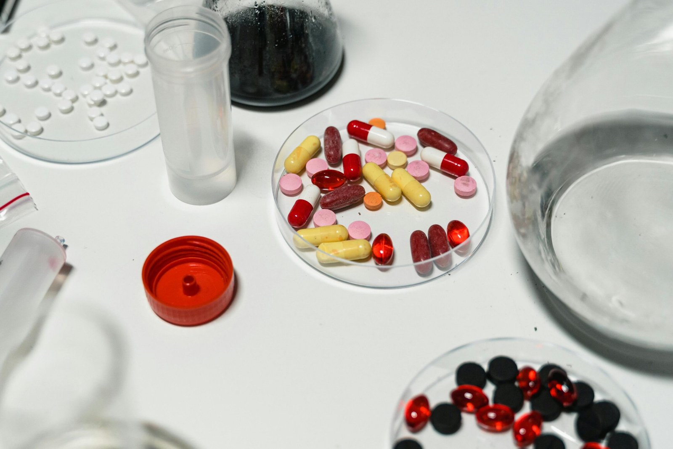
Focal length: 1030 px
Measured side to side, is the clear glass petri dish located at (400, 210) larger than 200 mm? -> no
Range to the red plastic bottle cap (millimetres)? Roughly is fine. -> 401 mm
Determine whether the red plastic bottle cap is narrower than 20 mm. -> no
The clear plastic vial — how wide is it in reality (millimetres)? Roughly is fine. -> 29 mm
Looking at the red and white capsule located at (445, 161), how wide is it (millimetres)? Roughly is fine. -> 8 mm
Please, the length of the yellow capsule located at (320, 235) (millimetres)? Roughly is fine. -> 22 mm
